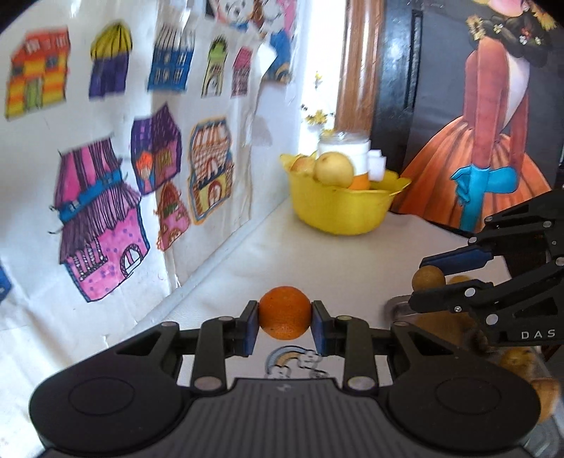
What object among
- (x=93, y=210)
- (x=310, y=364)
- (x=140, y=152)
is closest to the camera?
(x=93, y=210)

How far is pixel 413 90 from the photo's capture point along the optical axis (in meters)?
0.554

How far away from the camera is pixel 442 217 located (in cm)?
71.1

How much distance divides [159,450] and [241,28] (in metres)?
0.337

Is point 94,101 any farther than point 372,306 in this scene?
No

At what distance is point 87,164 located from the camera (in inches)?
4.96

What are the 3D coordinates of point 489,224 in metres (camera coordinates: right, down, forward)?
(0.161, -0.015, 0.158)

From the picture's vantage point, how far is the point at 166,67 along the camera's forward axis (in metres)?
0.153

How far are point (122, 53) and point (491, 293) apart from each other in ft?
0.872

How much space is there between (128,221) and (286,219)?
0.991 feet

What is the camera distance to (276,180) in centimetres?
45.0

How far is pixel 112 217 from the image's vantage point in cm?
15.9

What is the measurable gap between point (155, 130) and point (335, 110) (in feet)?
1.310

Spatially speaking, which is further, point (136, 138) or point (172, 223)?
point (172, 223)

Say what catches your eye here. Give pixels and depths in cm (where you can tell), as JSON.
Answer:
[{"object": "pale yellow fruit", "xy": [333, 167], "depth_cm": 32.5}, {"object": "clear container", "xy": [529, 363]}, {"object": "white counter", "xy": [282, 247], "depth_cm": 38.0}, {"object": "yellow bowl", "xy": [338, 211], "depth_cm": 37.2}, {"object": "white jar", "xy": [344, 150], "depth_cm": 35.4}, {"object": "small orange fruit", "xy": [286, 313], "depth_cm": 13.5}]

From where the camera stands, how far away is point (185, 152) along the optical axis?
0.708 feet

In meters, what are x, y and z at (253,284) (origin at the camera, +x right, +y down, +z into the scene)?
(-0.037, 0.047, 0.310)

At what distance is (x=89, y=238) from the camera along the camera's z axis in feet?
0.466
